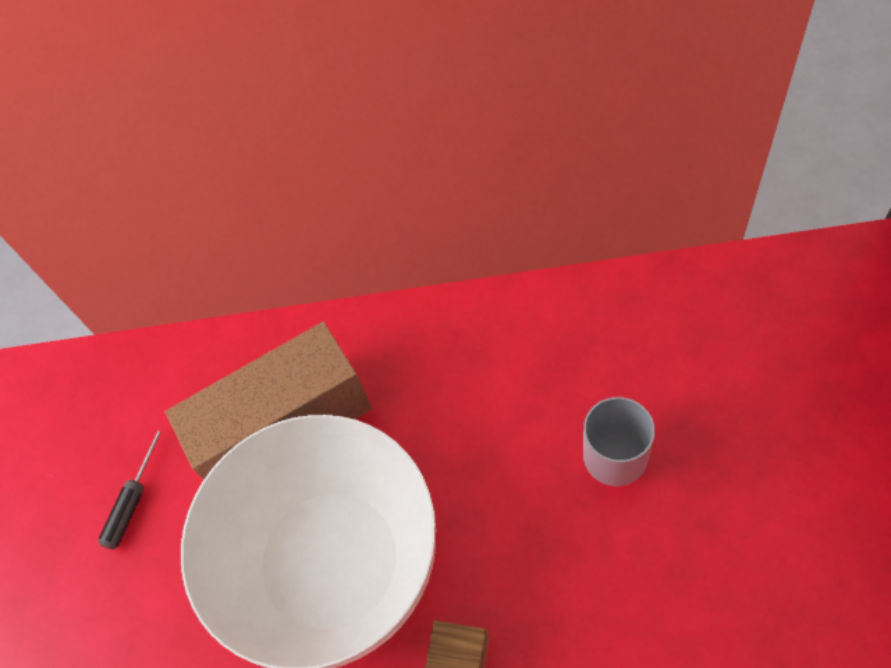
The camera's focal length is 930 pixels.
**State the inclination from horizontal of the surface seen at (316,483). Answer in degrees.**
40 deg

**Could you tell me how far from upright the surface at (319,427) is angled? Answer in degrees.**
9 deg

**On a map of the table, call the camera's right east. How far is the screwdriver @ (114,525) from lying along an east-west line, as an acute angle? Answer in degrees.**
73 deg

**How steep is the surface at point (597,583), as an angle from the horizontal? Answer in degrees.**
0 deg

